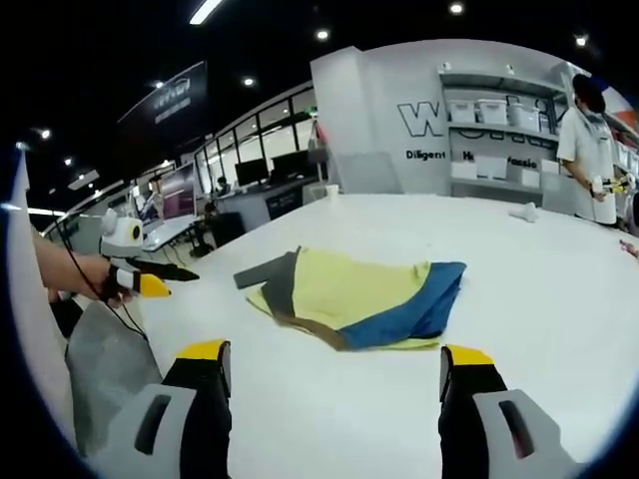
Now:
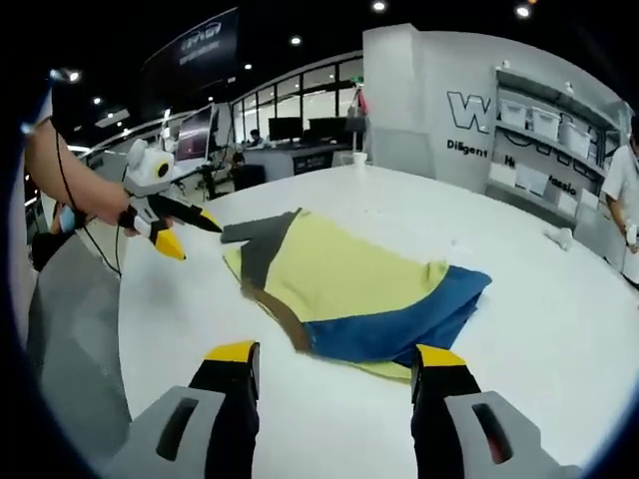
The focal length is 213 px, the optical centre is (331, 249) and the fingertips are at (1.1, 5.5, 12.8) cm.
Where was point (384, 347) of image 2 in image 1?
[401, 330]
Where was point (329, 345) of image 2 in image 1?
[362, 340]
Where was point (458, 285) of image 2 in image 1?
[441, 276]
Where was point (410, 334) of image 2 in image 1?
[417, 317]
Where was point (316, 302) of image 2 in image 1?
[340, 314]
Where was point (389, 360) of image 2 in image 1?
[407, 337]
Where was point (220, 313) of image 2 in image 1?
[263, 342]
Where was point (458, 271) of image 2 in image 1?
[439, 266]
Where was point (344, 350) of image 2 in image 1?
[374, 340]
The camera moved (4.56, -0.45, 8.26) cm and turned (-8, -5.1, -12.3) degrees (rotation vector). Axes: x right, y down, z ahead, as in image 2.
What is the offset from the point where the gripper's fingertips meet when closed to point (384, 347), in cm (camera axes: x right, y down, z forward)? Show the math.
In image 1: (401, 330)
Lens distortion: small
Without the rotation = (401, 330) rotated by (8, 5.1, 12.3) degrees = (403, 314)
Shift in y = 314 - 347 = -33 px
Pixels from centre = 314 - 249 = 65 px
Depth = (focal length * move down - pixels from centre * move ahead) / shift = (213 * (-0.45) - 65 * 8.26) / (-33) = (-95.85 - 536.9) / (-33) = -632.75 / (-33) = 19.2 cm
Right of the camera: about 5.3 cm
Down from the camera: about 9.8 cm
From the fingertips = (right, down, depth) - fingertips = (5.3, 9.8, 19.2) - (1.1, 5.5, 12.8) = (4.2, 4.3, 6.4) cm
Would closing now pinch that exact spot? no
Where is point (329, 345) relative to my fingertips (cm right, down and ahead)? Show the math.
In image 1: (362, 340)
Lens distortion: small
Without the rotation = (362, 340) rotated by (8, 5.1, 12.3) degrees = (363, 314)
Shift in x = 363 - 329 = 34 px
Pixels from centre = 363 - 331 = 32 px
Depth = (focal length * move right - pixels from centre * move ahead) / shift = (213 * 4.56 - 32 * 8.26) / 34 = (971.28 - 264.32) / 34 = 706.96 / 34 = 20.8 cm
Right of the camera: about -0.2 cm
Down from the camera: about 10.1 cm
From the fingertips = (right, down, depth) - fingertips = (-0.2, 10.1, 20.8) - (1.1, 5.5, 12.8) = (-1.3, 4.6, 8.0) cm
Would closing now pinch that exact spot? no
